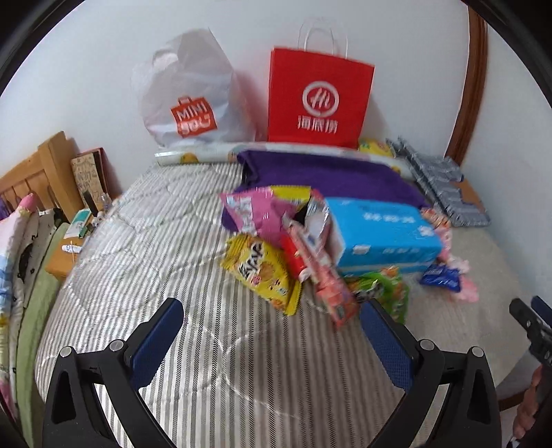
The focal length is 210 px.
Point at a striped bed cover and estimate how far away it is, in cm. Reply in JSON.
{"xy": [193, 262], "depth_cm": 23.6}
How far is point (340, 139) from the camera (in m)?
0.46
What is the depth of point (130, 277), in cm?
20.8
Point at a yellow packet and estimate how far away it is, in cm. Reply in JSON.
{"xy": [259, 269], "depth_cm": 18.9}
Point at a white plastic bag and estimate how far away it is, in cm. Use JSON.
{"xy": [193, 93], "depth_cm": 33.3}
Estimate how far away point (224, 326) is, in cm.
18.2
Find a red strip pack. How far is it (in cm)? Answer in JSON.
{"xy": [321, 272], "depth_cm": 17.4}
